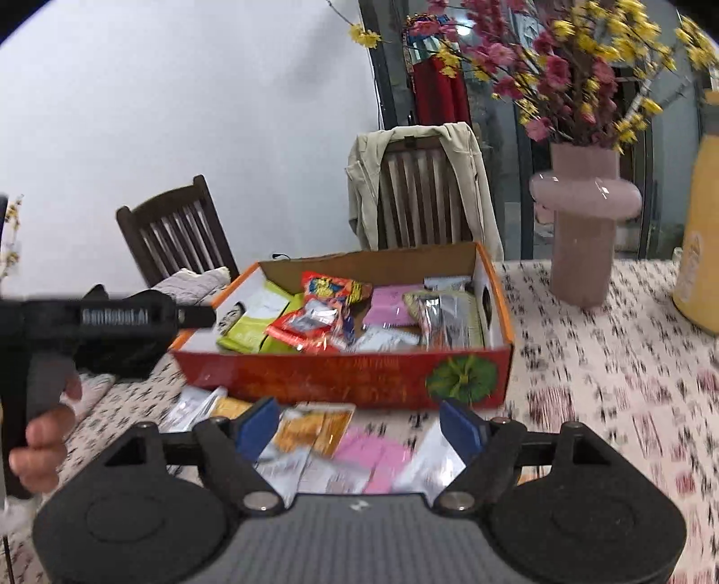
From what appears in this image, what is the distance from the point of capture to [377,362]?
252mm

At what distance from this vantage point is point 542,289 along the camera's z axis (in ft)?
1.337

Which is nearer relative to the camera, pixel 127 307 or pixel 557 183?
pixel 127 307

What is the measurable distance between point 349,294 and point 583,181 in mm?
318

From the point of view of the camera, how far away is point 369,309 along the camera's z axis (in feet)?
1.327

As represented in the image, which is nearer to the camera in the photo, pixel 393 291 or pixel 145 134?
pixel 393 291

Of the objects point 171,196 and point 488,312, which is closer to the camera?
point 488,312

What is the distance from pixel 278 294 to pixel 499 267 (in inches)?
13.28

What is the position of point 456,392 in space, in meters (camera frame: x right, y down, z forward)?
(0.077, 0.055, 0.257)

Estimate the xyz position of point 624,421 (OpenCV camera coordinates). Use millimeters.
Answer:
(226, 83, 211)

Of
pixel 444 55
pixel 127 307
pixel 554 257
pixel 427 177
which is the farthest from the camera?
pixel 427 177

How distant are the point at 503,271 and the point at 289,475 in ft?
1.367

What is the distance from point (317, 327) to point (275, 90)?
166.4 centimetres

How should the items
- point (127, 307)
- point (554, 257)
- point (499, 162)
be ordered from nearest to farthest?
point (127, 307) → point (554, 257) → point (499, 162)

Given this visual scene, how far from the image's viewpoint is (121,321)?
0.398ft

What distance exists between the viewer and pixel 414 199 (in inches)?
45.93

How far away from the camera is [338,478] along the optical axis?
19.5 cm

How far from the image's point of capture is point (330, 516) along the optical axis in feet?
0.170

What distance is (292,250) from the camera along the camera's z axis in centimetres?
180.3

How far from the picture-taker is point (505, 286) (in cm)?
43.4

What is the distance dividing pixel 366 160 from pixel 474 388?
1.074 metres

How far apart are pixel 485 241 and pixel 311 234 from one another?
1036 mm

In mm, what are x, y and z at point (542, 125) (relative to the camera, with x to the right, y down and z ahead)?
(201, -220, 282)
